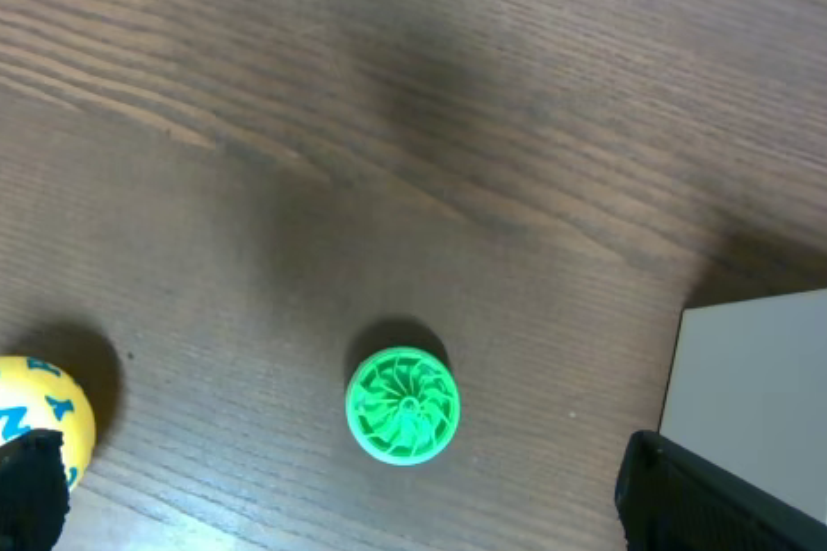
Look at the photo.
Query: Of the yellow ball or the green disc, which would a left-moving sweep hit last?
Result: the yellow ball
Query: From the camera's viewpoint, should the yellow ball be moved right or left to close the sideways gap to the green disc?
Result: right
